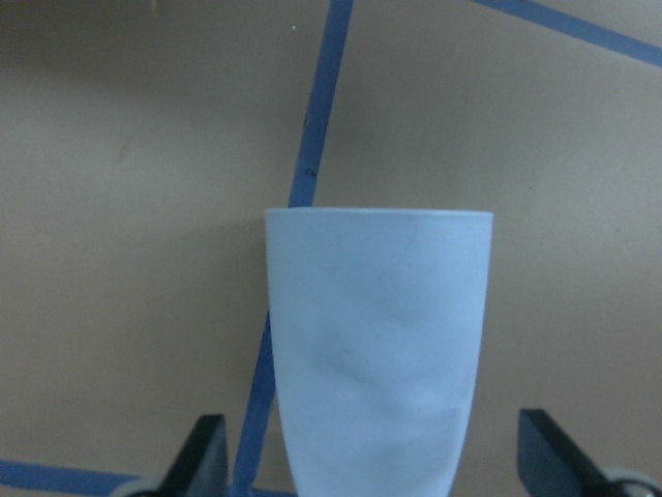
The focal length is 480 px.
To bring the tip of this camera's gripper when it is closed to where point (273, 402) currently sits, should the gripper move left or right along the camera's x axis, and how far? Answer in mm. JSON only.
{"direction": "left", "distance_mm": 37}

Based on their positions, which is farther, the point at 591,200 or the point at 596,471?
the point at 591,200

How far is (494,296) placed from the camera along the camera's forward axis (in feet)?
0.74

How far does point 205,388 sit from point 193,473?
3.43 inches

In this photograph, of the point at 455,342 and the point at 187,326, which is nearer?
the point at 455,342

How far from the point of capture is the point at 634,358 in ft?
0.80

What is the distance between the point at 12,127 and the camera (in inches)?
7.21

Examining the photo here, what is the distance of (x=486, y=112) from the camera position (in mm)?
227

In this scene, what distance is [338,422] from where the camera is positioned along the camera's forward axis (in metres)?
0.15

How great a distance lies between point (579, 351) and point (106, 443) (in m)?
0.22

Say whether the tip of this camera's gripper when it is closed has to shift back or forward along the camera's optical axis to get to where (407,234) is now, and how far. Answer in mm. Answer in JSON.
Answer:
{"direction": "back", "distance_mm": 24}

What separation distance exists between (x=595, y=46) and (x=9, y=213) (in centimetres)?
27.7

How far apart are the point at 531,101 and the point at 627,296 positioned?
0.11m

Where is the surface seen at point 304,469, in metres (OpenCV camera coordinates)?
(-0.010, 0.075, 0.165)

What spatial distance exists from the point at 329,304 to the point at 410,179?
96 mm

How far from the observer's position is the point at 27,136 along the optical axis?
18.4 centimetres

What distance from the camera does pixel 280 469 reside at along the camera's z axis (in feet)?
0.67

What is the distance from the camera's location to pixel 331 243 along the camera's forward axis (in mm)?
140

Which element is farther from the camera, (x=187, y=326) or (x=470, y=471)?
(x=470, y=471)

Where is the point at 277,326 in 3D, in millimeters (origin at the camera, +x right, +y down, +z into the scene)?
(-19, 26, 165)

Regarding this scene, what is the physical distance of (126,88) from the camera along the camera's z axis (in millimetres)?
192

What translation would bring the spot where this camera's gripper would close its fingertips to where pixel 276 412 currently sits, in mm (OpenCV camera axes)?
(-36, 11, 44)

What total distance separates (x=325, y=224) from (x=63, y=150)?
0.12 metres

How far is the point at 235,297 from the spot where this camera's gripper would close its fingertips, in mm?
77

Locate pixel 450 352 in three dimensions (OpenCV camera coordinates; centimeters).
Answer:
(3.7, 3.2, 15.1)

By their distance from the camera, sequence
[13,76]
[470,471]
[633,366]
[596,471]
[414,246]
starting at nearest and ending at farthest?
1. [596,471]
2. [414,246]
3. [13,76]
4. [470,471]
5. [633,366]

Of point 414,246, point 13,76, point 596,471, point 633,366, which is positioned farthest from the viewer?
point 633,366
